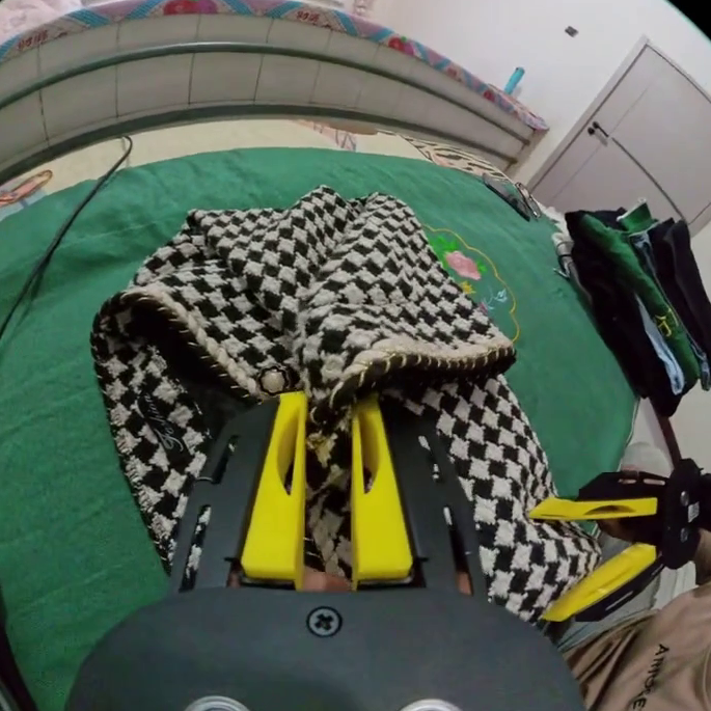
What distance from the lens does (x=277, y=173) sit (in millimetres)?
425

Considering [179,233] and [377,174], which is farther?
[377,174]

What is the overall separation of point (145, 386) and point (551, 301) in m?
0.732

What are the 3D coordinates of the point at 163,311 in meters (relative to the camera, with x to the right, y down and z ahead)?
(-0.148, -0.039, 0.198)

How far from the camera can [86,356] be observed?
201mm

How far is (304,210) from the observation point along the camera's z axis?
325 millimetres

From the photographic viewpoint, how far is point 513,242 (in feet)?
2.120

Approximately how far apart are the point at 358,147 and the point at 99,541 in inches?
33.54

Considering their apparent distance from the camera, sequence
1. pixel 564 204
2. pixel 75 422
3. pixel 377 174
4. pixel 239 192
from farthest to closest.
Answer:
pixel 564 204, pixel 377 174, pixel 239 192, pixel 75 422

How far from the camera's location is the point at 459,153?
39.07 inches

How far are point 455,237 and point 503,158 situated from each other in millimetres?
2359

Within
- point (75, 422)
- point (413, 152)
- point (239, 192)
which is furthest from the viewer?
point (413, 152)

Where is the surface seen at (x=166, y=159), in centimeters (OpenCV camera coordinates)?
(-30.4, -34.5, 37.0)

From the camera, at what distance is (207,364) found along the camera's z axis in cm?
22.4

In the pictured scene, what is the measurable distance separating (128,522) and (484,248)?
27.09 inches

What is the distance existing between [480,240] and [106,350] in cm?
64.6

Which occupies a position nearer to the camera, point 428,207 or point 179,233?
point 179,233

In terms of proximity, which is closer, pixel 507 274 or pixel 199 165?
pixel 199 165

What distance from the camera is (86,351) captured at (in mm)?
204

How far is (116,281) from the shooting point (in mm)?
257

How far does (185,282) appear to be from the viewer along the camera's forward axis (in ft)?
0.738

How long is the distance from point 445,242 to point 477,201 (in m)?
0.311

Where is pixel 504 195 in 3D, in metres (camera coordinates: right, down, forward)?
(0.479, -0.521, 0.807)
